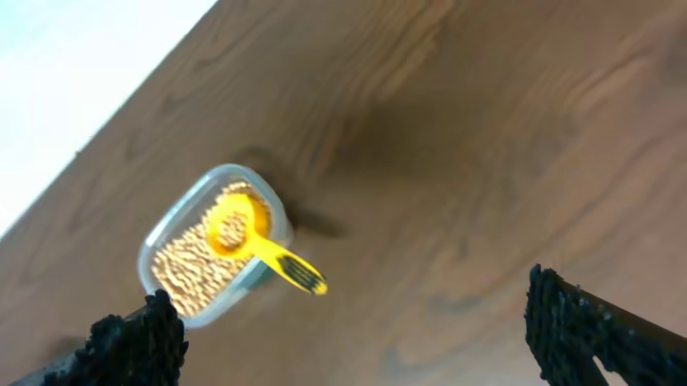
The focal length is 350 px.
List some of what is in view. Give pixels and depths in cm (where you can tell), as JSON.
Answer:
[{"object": "clear plastic container", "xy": [161, 241]}, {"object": "bright yellow scoop", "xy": [258, 241], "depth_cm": 31.9}]

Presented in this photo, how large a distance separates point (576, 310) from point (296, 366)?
332 mm

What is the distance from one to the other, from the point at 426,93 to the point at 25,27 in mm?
489

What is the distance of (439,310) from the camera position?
12.91 inches

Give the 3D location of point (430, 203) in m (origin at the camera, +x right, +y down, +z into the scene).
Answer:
(0.094, 0.012, 0.361)

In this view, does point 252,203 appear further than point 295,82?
No

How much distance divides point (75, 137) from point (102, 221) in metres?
0.15

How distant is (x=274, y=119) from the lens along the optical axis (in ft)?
1.49

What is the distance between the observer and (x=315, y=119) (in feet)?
1.44

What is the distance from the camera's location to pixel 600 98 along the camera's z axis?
0.34 meters

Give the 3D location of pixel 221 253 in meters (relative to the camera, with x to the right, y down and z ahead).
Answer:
(-0.118, 0.062, 0.347)

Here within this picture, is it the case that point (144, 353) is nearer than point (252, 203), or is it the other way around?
point (144, 353)

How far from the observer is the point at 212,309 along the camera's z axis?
32.1 cm

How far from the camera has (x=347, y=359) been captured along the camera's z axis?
0.34 metres

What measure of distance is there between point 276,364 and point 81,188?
411 millimetres

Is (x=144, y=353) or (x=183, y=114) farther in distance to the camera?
(x=183, y=114)

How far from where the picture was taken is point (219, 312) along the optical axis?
326mm

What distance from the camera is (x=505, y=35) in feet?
1.28
